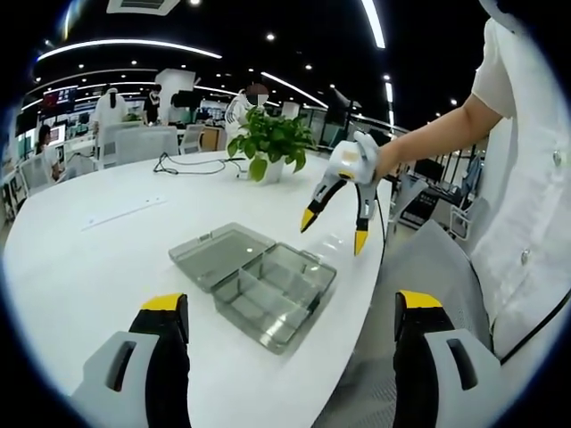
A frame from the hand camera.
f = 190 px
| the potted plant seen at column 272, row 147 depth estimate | 673 mm |
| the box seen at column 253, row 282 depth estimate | 237 mm |
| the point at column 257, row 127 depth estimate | 676 mm |
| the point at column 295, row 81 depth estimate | 4313 mm |
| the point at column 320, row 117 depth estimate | 4957 mm |
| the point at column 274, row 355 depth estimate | 181 mm |
